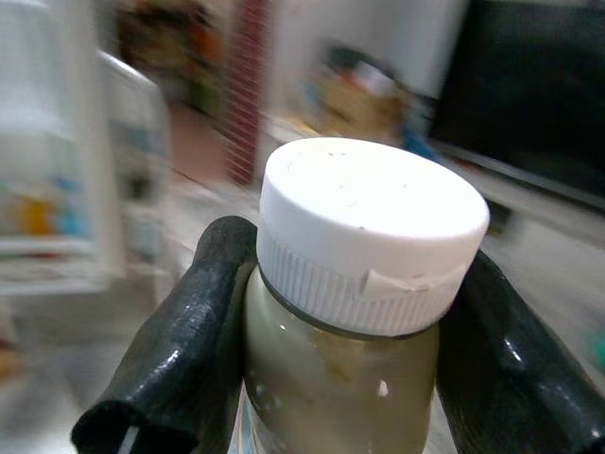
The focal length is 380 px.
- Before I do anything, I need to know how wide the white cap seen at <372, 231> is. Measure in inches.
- 1.4 in, roughly.
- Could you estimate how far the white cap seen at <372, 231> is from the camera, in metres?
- About 0.055 m from the camera.
